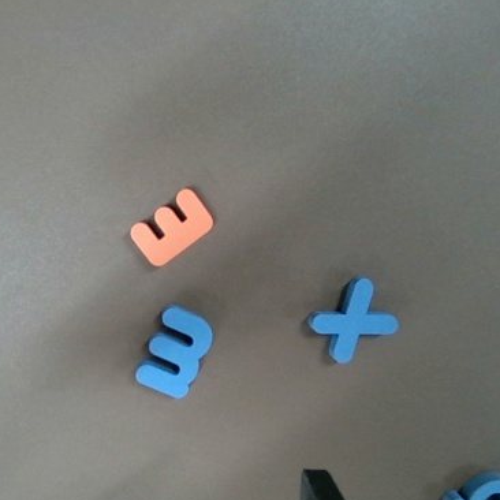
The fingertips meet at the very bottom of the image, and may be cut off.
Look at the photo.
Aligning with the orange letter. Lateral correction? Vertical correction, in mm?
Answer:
10 right, then 84 up
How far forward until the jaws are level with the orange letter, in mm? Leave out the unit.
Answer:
64
